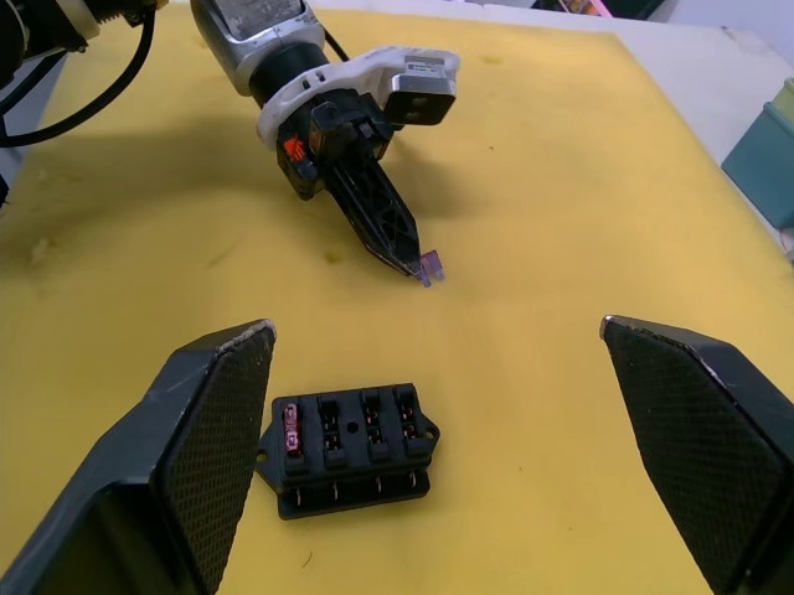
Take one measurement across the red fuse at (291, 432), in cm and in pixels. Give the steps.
Real size ≈ 2.1 cm
Edge pixels: (290, 404), (292, 455)
Size in pixels = √((292 - 290)² + (455 - 404)²) = 51 px
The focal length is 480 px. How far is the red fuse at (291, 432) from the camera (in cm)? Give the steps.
Depth = focal length × real size / size in pixels = 480 × 2.1 / 51 = 19.8 cm
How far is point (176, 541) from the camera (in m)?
0.061
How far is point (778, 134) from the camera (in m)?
0.390
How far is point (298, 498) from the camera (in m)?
0.196
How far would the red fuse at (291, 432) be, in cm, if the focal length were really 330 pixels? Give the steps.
Depth = focal length × real size / size in pixels = 330 × 2.1 / 51 = 13.6 cm
